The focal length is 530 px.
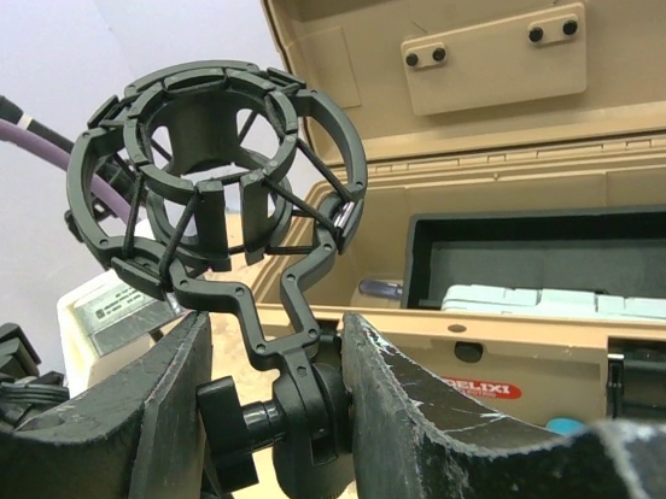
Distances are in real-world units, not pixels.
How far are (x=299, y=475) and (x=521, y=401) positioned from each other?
42.2 cm

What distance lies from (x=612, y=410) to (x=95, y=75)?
88.8 centimetres

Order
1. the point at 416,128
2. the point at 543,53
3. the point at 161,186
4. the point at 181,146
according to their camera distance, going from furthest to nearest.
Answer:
1. the point at 416,128
2. the point at 543,53
3. the point at 181,146
4. the point at 161,186

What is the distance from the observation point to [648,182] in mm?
524

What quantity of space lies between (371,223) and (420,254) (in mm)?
84

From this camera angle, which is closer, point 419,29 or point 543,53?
point 543,53

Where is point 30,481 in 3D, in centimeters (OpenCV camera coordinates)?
(-2.1, 1.6, 3.3)

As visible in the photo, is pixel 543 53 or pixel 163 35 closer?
pixel 543 53

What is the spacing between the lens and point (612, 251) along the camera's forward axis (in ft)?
1.86

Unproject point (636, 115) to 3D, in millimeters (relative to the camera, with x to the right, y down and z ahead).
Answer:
(292, -130, 536)

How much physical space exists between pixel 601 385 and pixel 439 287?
0.24 metres

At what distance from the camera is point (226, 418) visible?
0.11 m

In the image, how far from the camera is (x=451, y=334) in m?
0.42

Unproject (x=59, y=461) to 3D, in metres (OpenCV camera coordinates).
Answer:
(-0.021, 0.016, 0.037)

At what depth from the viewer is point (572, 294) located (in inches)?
17.53

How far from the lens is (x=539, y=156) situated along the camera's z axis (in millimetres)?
563

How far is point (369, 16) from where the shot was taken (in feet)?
1.88

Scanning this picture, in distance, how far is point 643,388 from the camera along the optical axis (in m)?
0.38

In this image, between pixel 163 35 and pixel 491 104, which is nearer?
pixel 491 104

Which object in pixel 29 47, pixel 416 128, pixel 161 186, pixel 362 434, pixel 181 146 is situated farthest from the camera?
pixel 29 47

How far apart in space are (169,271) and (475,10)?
0.50 m

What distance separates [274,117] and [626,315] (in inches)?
14.36

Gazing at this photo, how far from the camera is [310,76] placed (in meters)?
0.63
